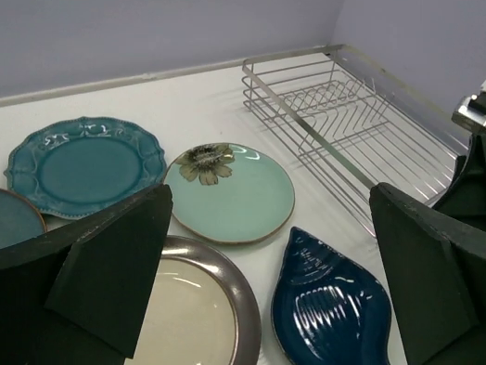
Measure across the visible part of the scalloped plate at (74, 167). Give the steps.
Physical span ≈ 19.5 cm
Opposite edges: (17, 193), (149, 134)
Span in pixels = sqrt((149 - 17)^2 + (193 - 134)^2) = 145 px
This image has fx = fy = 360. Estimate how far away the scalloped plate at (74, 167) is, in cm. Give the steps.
Depth = focal length * physical span / span in pixels = 360 * 19.5 / 145 = 48.4 cm
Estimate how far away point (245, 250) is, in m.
0.500
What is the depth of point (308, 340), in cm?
39.9
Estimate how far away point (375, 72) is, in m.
0.984
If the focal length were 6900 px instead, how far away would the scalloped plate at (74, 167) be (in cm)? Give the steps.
Depth = focal length * physical span / span in pixels = 6900 * 19.5 / 145 = 927.9 cm
